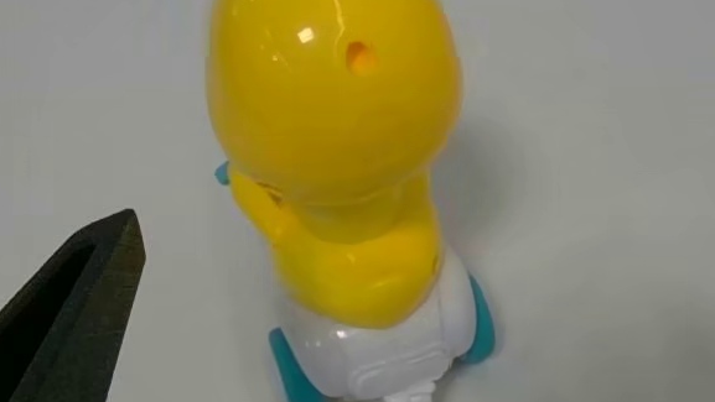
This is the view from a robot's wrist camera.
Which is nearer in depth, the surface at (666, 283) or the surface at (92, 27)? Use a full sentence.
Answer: The surface at (666, 283) and the surface at (92, 27) differ in depth, and the closer of them is the surface at (666, 283).
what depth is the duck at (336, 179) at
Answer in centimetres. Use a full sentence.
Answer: The camera's distance to the duck at (336, 179) comes out to 15.0 cm.
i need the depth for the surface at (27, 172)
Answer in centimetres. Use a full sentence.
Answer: The range from the camera to the surface at (27, 172) is 28.1 cm.
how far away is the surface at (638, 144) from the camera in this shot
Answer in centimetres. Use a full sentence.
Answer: From where the picture was taken, the surface at (638, 144) is about 27.4 cm away.
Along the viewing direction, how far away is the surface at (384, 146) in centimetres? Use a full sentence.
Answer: The camera is separated from the surface at (384, 146) by 14.6 cm.
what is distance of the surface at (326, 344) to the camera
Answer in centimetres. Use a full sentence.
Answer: The surface at (326, 344) is at a depth of 19.2 cm.
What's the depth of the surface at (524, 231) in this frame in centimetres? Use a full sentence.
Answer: The range from the camera to the surface at (524, 231) is 25.4 cm.
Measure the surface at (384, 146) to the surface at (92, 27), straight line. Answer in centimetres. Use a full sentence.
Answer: The vector from the surface at (384, 146) to the surface at (92, 27) has a length of 22.1 cm.
